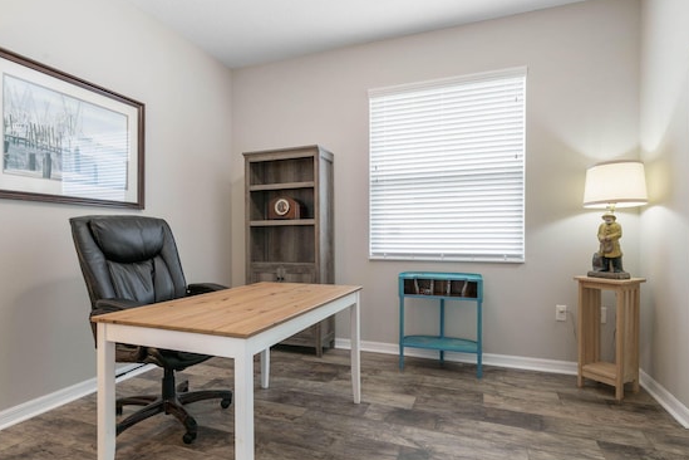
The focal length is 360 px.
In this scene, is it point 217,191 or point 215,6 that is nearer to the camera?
point 215,6

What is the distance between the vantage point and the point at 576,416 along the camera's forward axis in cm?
199

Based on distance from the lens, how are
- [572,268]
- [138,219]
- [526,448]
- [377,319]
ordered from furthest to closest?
[377,319]
[572,268]
[138,219]
[526,448]

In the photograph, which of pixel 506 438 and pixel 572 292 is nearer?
pixel 506 438

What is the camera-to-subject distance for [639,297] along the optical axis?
2322 mm

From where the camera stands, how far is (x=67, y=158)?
7.39ft

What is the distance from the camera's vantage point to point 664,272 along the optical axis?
7.13 feet

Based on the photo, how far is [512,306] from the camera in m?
2.80

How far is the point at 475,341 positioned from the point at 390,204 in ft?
4.27

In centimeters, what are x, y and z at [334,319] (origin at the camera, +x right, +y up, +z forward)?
(-9, -83, 331)

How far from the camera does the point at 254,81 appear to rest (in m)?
3.66

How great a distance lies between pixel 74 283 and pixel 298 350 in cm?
174

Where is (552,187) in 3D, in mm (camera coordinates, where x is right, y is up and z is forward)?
(1544, 308, 2703)

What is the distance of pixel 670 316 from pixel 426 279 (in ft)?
4.73

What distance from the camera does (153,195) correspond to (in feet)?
9.37

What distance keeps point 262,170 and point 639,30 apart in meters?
3.07

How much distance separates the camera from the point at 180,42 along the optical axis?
3.11m

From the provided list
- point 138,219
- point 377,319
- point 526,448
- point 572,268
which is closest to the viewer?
point 526,448

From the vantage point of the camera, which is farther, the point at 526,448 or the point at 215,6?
the point at 215,6

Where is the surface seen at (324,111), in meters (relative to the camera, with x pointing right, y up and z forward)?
(-0.18, 1.09, 3.37)

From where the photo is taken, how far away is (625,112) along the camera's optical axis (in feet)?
8.42

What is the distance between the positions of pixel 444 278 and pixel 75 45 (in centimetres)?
291

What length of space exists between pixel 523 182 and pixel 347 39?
6.23 feet
